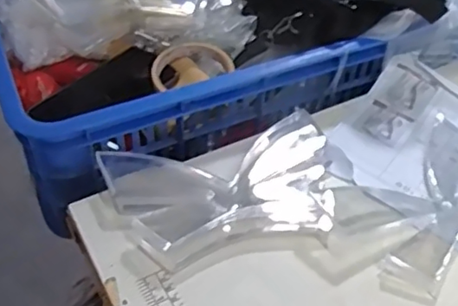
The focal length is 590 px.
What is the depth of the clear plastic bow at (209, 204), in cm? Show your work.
Edge pixels: (114, 207), (328, 161)
True span ~ 20.3 cm
Span in the image = sqrt((328 - 114)**2 + (207 - 161)**2) = 219 px
Distance from the camera = focal length * true span / span in the image = 590 * 20.3 / 219 = 54.7 cm
